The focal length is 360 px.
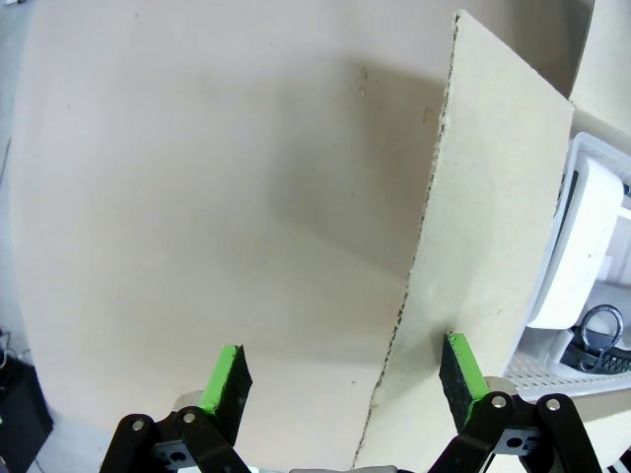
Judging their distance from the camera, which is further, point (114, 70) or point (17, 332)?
point (17, 332)

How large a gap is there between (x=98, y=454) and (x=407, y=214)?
0.497 metres

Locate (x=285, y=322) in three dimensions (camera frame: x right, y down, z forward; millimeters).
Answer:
(-26, 69, 302)

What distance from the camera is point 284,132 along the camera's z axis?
0.838ft

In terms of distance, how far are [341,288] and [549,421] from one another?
224mm

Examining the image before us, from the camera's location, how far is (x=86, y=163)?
255mm

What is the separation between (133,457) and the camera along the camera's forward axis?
0.255ft

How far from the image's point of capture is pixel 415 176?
26.8 centimetres

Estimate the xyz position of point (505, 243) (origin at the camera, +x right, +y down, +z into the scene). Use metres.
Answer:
(0.077, 0.001, 0.132)

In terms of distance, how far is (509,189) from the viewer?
4.87 inches

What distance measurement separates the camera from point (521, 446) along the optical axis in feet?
0.269

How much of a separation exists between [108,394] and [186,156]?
0.280 meters

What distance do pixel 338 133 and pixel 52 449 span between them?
0.590m

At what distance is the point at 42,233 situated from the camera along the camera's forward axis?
0.892 feet

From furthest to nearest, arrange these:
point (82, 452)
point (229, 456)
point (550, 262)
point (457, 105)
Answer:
point (82, 452)
point (550, 262)
point (457, 105)
point (229, 456)

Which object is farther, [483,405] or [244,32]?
[244,32]

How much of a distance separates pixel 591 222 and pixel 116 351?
1.398ft

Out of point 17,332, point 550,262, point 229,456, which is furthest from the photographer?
point 17,332

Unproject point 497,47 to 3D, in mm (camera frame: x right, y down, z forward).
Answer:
(64, -69, 102)

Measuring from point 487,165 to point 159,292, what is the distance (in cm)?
27.5

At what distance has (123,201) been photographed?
0.875 feet

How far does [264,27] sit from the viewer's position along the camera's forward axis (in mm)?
231
